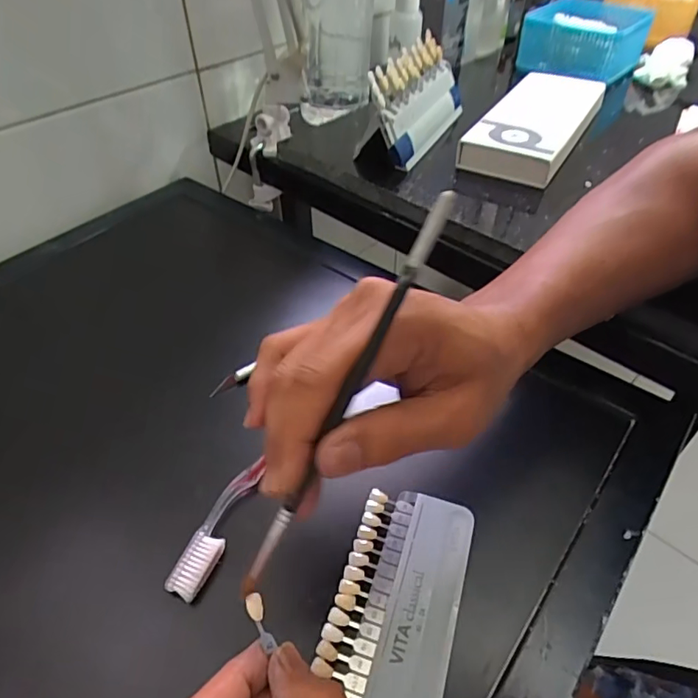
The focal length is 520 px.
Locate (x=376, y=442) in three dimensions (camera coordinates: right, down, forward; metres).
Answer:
(0.011, 0.038, 0.211)

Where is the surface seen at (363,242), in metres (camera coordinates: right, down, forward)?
(0.014, -0.107, 0.522)

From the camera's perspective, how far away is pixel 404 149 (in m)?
0.501

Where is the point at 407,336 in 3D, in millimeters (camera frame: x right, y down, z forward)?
(24, -5, 209)

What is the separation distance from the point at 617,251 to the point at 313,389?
0.220 meters

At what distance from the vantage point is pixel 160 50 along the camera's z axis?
64.3 cm

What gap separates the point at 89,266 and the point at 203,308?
0.129m

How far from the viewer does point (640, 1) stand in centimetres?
73.3

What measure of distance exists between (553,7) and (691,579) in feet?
3.201

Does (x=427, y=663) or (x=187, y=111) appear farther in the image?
(x=187, y=111)

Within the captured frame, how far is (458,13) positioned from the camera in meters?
0.661

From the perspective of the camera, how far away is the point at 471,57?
74.9 cm

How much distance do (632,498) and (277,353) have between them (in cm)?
25.0

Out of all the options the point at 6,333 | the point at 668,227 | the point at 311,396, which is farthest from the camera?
the point at 6,333

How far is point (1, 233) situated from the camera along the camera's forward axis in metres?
0.641

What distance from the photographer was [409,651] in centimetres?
27.4

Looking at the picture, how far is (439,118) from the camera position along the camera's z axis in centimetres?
55.7

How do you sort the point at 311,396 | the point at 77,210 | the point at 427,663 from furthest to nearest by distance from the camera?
the point at 77,210
the point at 427,663
the point at 311,396

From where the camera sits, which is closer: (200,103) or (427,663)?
(427,663)

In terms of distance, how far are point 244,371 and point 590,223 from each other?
0.877 feet

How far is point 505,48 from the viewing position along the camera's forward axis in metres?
0.830

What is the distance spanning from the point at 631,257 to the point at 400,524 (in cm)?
21.7

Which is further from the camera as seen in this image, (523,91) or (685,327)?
(523,91)
